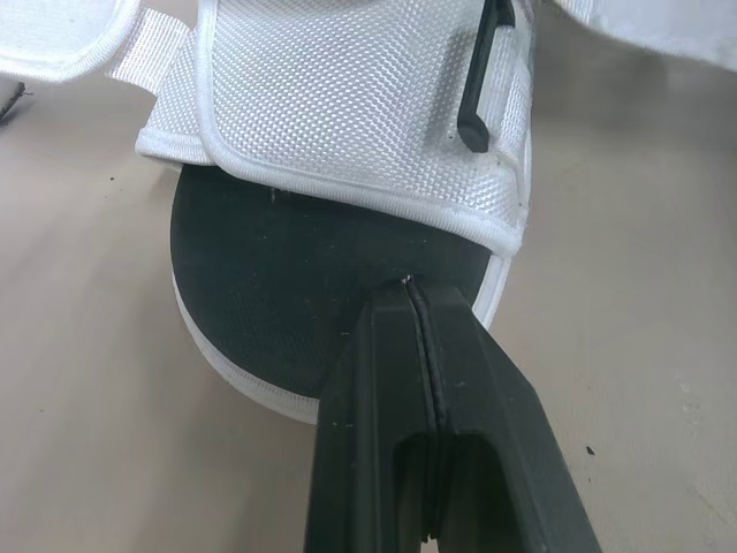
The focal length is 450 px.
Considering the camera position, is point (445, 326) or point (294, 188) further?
point (294, 188)

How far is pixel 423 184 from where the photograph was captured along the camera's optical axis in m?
0.092

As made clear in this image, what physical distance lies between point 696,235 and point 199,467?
0.458 ft

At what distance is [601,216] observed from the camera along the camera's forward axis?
128 millimetres

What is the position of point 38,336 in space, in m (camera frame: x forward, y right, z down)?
(0.141, -0.105, 0.019)

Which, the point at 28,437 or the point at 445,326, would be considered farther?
the point at 28,437

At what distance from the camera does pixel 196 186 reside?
0.119 meters

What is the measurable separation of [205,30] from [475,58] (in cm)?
6.6

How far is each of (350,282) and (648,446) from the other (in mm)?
71

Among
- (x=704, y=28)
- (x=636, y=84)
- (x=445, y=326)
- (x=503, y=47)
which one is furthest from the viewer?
(x=636, y=84)

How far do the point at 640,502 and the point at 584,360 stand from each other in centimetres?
3.1

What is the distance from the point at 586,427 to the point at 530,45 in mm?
90

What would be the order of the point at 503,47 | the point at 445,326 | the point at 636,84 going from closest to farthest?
the point at 445,326 → the point at 503,47 → the point at 636,84

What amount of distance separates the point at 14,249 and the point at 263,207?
0.123 m

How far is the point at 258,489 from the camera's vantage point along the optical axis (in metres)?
0.099

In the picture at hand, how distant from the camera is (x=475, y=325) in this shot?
0.232 feet

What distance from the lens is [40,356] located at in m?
0.136

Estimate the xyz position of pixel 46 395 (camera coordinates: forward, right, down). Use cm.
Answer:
(12.7, -9.2, 3.4)

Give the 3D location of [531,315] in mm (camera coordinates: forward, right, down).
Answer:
(112, 40, 10)

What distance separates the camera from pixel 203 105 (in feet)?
0.337

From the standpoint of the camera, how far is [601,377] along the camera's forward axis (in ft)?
0.338

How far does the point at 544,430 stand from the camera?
58 millimetres

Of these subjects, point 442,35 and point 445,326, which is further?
point 442,35
